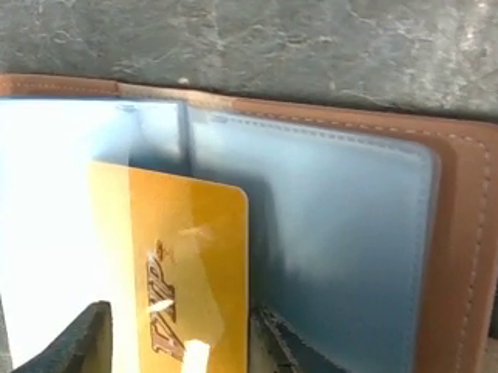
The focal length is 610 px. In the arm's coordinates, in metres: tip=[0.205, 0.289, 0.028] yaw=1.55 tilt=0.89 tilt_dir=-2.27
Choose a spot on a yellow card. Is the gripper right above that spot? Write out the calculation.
Yellow card: pixel (167, 262)
Going straight down, the gripper lands at: (194, 310)
Error right in the image ~ -0.008 m
Error up in the image ~ 0.011 m
Image right, in the arm's axes = (cos(yaw), sin(yaw)) = (cos(1.55), sin(1.55)) = (0.021, 1.000)
Image up, in the arm's axes = (-sin(yaw), cos(yaw)) = (-1.000, 0.021)
Move = error right * image right + error up * image up = -0.008 * (0.021, 1.000) + 0.011 * (-1.000, 0.021) = (-0.011, -0.008) m
Target = tip + move = (0.205, 0.289) + (-0.011, -0.008) = (0.194, 0.281) m
Length of the move = sqrt((-0.011)**2 + (-0.008)**2) = 0.014 m
Lined up (within 0.02 m)? 0.014 < 0.02, so yes
